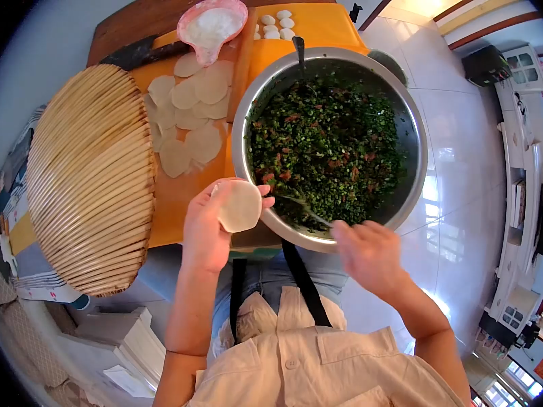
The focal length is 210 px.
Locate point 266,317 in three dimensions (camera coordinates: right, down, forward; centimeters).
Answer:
(-1.2, 20.0, 32.7)

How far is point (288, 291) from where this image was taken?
1.225ft

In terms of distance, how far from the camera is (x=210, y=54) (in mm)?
303

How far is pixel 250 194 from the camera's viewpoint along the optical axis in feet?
0.80

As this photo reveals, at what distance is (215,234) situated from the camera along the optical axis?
0.23m

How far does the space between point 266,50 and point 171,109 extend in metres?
0.23

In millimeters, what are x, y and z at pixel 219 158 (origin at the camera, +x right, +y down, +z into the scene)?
(-102, -87, 389)

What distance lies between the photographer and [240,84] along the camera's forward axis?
346 mm

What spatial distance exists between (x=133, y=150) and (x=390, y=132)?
44.8 centimetres

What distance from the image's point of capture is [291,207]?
33.4cm

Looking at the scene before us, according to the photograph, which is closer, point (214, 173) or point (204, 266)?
point (204, 266)

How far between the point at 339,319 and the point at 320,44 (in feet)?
1.91

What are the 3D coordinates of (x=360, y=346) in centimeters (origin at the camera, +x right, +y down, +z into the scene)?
(10.2, 16.9, 18.6)

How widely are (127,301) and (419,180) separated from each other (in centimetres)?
127.1

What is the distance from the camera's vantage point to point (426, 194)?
483.1 cm

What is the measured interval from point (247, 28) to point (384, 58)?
63.7 cm

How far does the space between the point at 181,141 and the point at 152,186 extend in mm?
149

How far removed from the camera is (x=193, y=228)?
0.21 meters

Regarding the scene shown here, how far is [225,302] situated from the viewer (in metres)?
0.41
